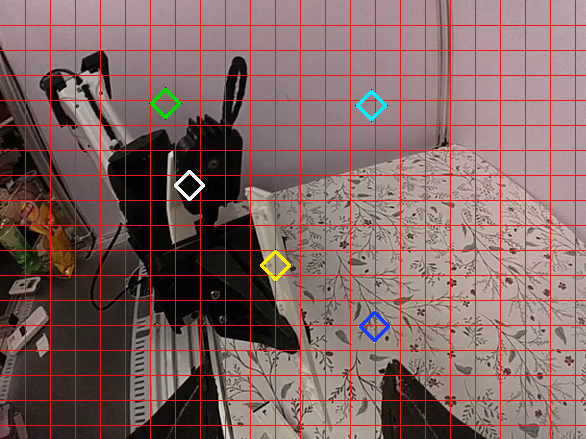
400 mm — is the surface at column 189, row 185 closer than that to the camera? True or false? True.
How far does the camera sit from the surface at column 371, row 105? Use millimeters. 738 mm.
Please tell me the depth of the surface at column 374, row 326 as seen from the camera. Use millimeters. 425 mm.
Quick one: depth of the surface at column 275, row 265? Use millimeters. 140 mm.
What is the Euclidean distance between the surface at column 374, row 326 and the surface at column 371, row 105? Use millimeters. 547 mm.
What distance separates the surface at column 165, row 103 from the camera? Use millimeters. 600 mm.
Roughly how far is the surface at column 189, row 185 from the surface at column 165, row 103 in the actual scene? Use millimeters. 537 mm.
